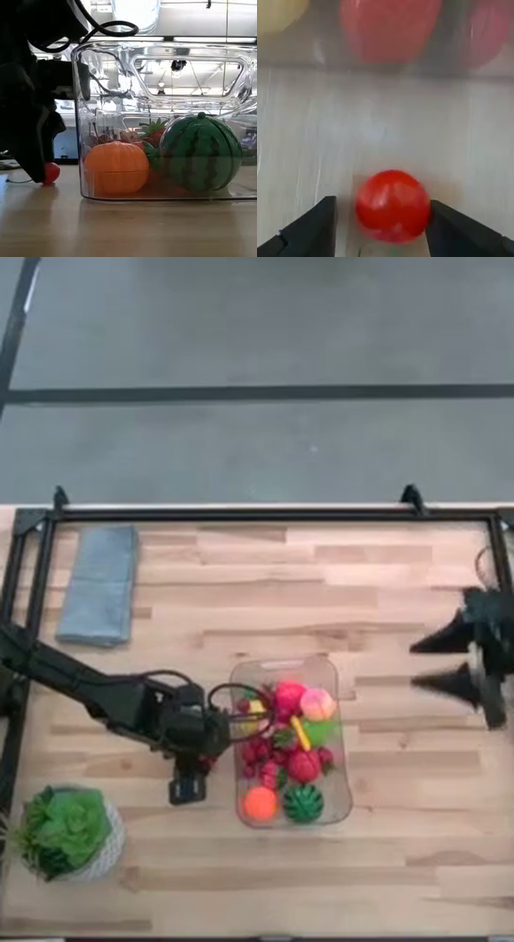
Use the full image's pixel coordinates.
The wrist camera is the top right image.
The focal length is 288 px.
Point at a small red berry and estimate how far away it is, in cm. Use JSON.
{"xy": [393, 205], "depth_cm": 9.2}
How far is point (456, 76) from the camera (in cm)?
11.0
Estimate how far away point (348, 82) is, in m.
0.104
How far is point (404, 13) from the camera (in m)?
0.081
